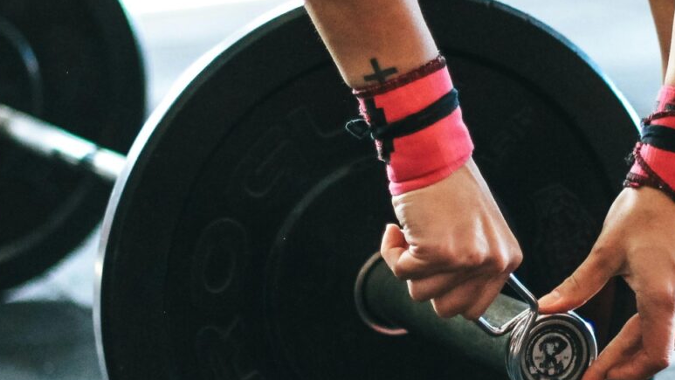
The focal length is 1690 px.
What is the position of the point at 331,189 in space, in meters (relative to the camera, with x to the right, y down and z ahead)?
(0.00, 0.00, 1.28)

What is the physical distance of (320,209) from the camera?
1.27 meters

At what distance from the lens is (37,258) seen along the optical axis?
218cm

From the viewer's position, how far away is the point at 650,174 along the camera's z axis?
103cm

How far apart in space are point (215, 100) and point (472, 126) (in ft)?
0.64

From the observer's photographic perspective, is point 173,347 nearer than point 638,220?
No

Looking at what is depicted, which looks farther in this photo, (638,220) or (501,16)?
(501,16)

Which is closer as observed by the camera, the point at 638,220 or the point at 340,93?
the point at 638,220

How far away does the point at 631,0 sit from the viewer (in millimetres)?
4128

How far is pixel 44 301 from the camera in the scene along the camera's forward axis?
7.24 feet

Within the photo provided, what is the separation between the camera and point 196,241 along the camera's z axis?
1.25 meters

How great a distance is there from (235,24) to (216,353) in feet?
9.47

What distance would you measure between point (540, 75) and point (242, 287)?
10.8 inches

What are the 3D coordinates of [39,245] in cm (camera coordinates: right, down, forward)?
(-38, 7, 218)

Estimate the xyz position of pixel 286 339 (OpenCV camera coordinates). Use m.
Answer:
(-0.04, 0.11, 1.27)

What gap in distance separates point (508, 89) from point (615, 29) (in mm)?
2550

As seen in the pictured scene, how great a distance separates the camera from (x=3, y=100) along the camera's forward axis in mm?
2155

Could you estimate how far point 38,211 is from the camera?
2.18 meters

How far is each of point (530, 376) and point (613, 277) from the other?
0.10 metres

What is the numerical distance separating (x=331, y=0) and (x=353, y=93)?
0.35ft

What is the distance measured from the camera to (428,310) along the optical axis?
1.19m
